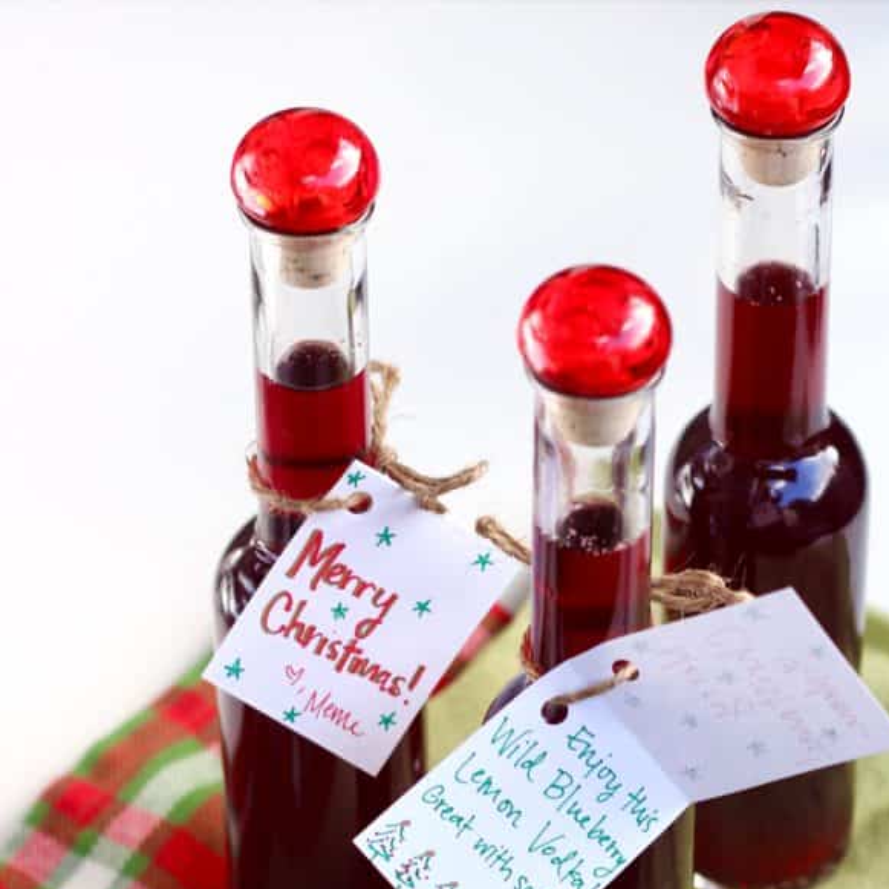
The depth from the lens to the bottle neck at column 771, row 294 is 0.954 m.
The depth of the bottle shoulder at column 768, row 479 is 0.981 m.
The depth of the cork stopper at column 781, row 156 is 0.928 m.
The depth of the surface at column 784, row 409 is 0.974 m.
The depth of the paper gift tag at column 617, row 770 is 0.881 m.
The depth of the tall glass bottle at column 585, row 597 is 0.867 m.
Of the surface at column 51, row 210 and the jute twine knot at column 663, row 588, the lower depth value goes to the jute twine knot at column 663, row 588.
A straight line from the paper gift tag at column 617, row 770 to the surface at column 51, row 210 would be 0.292 m long.
